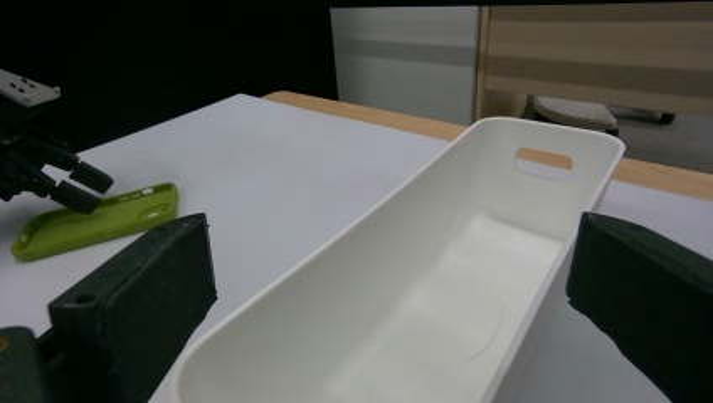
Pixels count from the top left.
Estimate depth: the bin at pixel (x=438, y=277). [cm] 28 cm.
depth from camera for the surface at (x=617, y=109)
[cm] 183 cm.
Looking at this photo, what's the depth of the surface at (x=155, y=135), in cm? 60 cm.
Is the surface at (x=333, y=118) or the surface at (x=137, y=108) the nearer one? The surface at (x=333, y=118).
How far off is the surface at (x=273, y=272) from the bin at pixel (x=438, y=277), in cm? 13 cm.
How far away does the surface at (x=490, y=323) sit from the point where this was shot, in cm? 24 cm.
